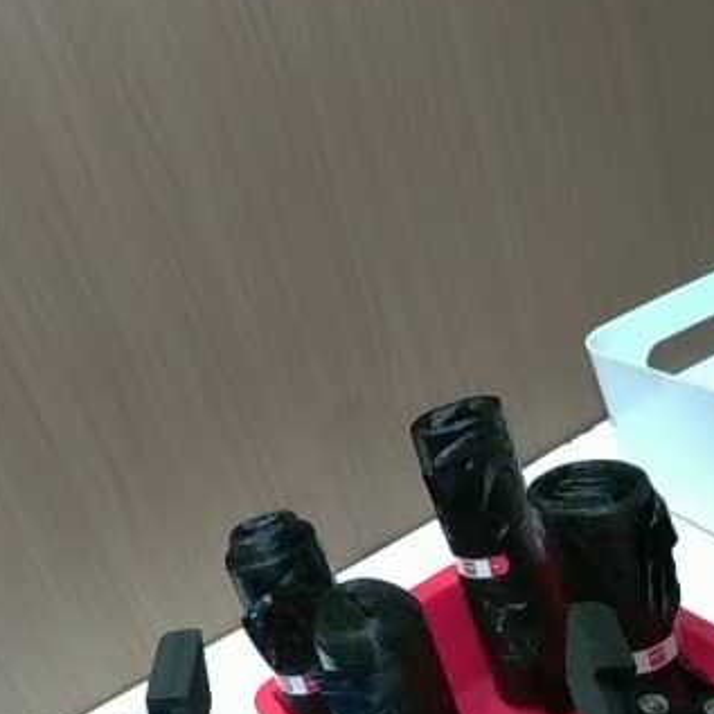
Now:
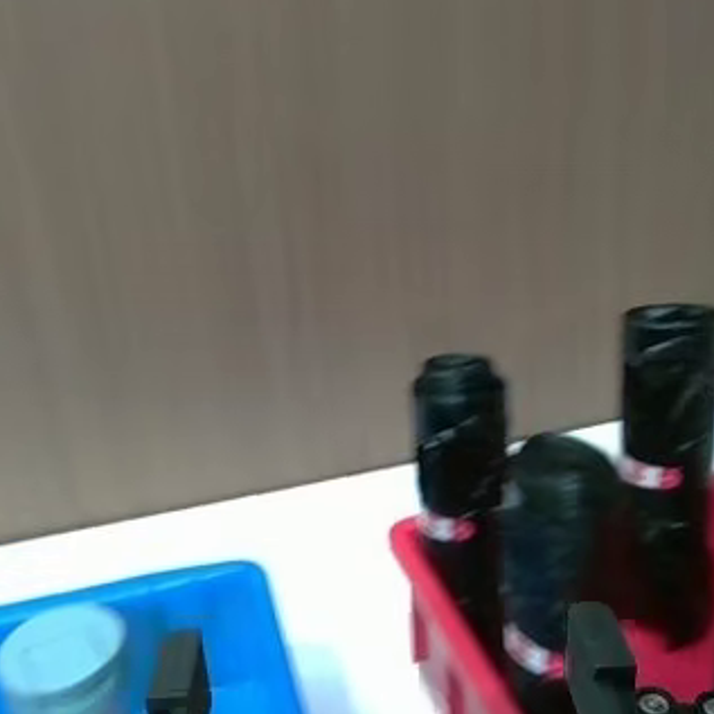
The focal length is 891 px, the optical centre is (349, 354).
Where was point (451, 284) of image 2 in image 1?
[271, 422]
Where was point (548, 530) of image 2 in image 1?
[365, 679]
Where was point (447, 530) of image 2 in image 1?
[300, 686]
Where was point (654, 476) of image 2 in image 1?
[484, 567]
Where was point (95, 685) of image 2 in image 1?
out of view
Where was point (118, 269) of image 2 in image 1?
out of view
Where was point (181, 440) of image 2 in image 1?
[46, 654]
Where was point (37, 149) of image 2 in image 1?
out of view
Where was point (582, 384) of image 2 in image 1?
hidden
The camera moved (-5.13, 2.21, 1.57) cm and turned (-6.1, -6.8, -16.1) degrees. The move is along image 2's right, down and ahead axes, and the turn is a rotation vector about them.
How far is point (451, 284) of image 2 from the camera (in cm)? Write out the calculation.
Same point in image 1: (271, 422)
Lens distortion: small
Corrected for the turn = (271, 422) rotated by (6.1, 6.8, 16.1) degrees = (373, 319)
Disparity in x = 373 - 451 = -78 px
Pixels from centre = 373 - 349 = 24 px
Depth = (focal length · move right - pixels from centre · move ahead) / disparity = (891 · (-5.13) - 24 · 1.57) / (-78) = (-4570.83 - 37.68) / (-78) = -4608.51 / (-78) = 59.1 cm
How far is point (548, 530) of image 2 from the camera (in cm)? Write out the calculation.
Same point in image 1: (365, 679)
Lens distortion: small
Corrected for the turn = (365, 679) rotated by (6.1, 6.8, 16.1) degrees = (392, 584)
Disparity in x = 392 - 548 = -156 px
Pixels from centre = 392 - 349 = 43 px
Depth = (focal length · move right - pixels from centre · move ahead) / disparity = (891 · (-5.13) - 43 · 1.57) / (-156) = (-4570.83 - 67.51) / (-156) = -4638.34 / (-156) = 29.7 cm
